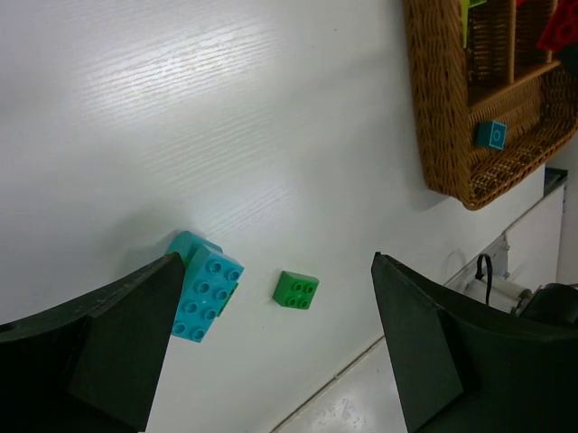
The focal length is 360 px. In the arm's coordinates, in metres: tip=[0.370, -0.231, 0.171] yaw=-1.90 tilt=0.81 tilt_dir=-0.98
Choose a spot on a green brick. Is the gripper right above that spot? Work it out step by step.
Green brick: at (295, 289)
Where the gripper would land: (173, 197)
Offset right in the image ≈ 0.108 m
Offset up in the image ≈ -0.104 m
Image right, in the arm's axes = (cos(yaw), sin(yaw)) = (cos(-1.90), sin(-1.90)) = (-0.323, -0.946)
Image up, in the arm's axes = (-sin(yaw), cos(yaw)) = (0.946, -0.323)
Move = offset right · image right + offset up · image up = 0.108 · (-0.323, -0.946) + (-0.104) · (0.946, -0.323) = (-0.133, -0.069) m
Goal = tip + move = (0.370, -0.231) + (-0.133, -0.069) = (0.237, -0.300) m
Length of the move = √((-0.133)² + (-0.069)²) = 0.150 m
Lined up (within 0.02 m)? 0.150 ≥ 0.02, so no
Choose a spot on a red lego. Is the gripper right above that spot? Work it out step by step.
Red lego: at (561, 33)
Where the gripper would land: (173, 197)
Offset right in the image ≈ 0.293 m
Offset up in the image ≈ 0.127 m
Image right, in the arm's axes = (cos(yaw), sin(yaw)) = (cos(-1.90), sin(-1.90)) = (-0.323, -0.946)
Image up, in the arm's axes = (-sin(yaw), cos(yaw)) = (0.946, -0.323)
Move = offset right · image right + offset up · image up = 0.293 · (-0.323, -0.946) + 0.127 · (0.946, -0.323) = (0.026, -0.318) m
Goal = tip + move = (0.370, -0.231) + (0.026, -0.318) = (0.396, -0.549) m
Length of the move = √(0.026² + (-0.318)²) = 0.319 m
Lined up (within 0.02 m)? 0.319 ≥ 0.02, so no
